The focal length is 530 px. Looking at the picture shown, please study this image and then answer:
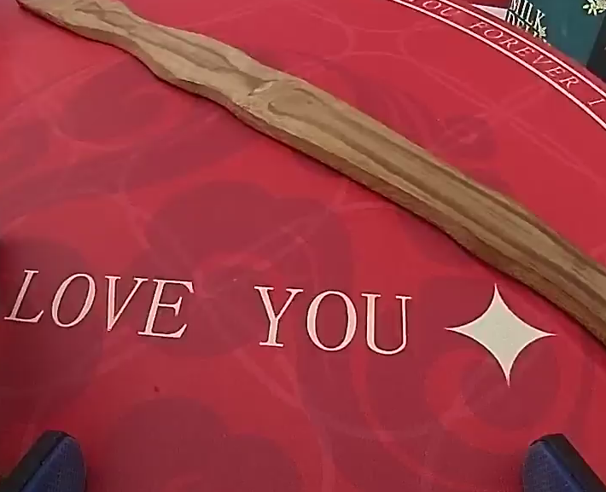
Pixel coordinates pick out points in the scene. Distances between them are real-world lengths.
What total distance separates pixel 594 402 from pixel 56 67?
0.827 ft

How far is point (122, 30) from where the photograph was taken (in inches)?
8.87

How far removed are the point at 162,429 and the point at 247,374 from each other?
0.025 metres

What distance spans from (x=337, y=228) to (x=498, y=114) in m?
0.091

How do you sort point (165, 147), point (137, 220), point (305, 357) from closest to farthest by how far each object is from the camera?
point (305, 357), point (137, 220), point (165, 147)

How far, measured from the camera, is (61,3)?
0.255 metres

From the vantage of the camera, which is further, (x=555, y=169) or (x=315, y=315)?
(x=555, y=169)

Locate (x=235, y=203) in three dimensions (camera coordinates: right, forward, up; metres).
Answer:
(-0.021, 0.161, 0.013)

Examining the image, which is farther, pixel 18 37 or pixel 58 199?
pixel 18 37

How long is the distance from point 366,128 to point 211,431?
10.9cm

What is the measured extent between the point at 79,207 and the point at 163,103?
0.194 feet

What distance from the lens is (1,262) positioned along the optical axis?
0.147m

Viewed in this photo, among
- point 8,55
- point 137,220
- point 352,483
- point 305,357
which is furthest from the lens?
point 8,55

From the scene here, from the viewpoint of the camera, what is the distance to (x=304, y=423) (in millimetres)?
116

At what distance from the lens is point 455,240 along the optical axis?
151 mm

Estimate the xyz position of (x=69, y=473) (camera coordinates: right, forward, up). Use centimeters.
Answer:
(-5.0, 9.6, -4.8)

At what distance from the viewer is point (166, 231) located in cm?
15.4

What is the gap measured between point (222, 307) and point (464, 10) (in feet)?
0.717

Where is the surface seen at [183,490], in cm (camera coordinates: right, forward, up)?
(-2.6, 10.5, -5.4)

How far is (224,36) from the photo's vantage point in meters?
0.232

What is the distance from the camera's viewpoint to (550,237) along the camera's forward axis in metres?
0.143

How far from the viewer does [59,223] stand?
0.514 feet

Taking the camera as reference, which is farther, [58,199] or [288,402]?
[58,199]
